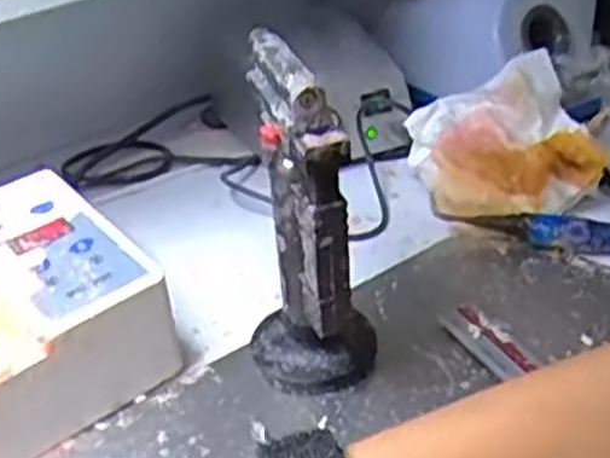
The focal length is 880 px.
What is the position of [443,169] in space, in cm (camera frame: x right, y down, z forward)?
(8.2, -3.5, 51.7)

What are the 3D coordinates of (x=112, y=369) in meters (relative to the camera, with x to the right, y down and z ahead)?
(-0.086, 0.063, 0.395)

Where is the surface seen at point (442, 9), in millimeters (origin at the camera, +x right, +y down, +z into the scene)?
(100, -159, 633)

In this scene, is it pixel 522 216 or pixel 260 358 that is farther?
pixel 522 216

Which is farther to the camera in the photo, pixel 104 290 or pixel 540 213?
pixel 540 213

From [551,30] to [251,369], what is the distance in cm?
33.7

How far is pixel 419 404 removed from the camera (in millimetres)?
393

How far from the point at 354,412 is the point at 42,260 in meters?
0.16

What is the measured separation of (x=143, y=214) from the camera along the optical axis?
1.806 ft

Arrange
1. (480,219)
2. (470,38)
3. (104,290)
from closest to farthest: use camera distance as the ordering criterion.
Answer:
(104,290) → (480,219) → (470,38)

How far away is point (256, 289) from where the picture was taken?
460mm

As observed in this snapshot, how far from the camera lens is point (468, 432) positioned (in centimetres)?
23.1

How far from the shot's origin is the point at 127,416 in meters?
0.40

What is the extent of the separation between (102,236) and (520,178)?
0.786ft

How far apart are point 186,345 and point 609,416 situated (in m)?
0.25

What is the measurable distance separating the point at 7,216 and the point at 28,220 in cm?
1.0

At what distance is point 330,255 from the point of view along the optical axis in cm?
36.3

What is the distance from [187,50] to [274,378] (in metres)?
0.31

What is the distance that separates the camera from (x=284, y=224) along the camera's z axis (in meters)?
0.38

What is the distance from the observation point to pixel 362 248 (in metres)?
0.50

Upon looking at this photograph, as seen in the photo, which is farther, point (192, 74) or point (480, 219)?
point (192, 74)

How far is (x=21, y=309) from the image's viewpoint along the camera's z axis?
37.5 cm

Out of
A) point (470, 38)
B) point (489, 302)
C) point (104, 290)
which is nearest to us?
point (104, 290)
